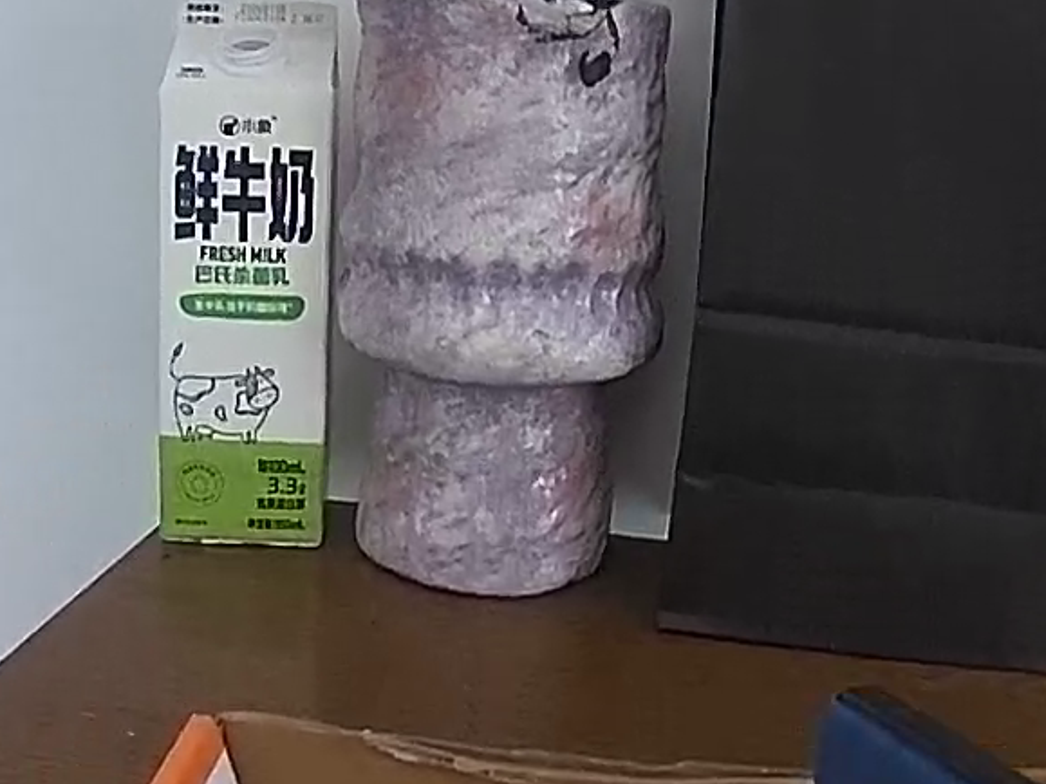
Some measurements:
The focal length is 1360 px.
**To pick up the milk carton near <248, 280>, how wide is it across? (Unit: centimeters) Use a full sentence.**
The real-world width of the milk carton near <248, 280> is close to 7.3 cm.

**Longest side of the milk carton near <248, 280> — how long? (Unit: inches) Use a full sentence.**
A ruler laid along the milk carton near <248, 280> would read about 9.3 in.

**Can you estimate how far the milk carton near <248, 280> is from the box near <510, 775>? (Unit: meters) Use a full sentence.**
The direct distance between the box near <510, 775> and the milk carton near <248, 280> works out to 0.307 m.

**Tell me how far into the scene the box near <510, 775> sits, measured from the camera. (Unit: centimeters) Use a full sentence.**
The z-distance from the camera to the box near <510, 775> is 30.4 cm.

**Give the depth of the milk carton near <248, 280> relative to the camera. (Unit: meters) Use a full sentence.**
The camera is separated from the milk carton near <248, 280> by 0.567 m.

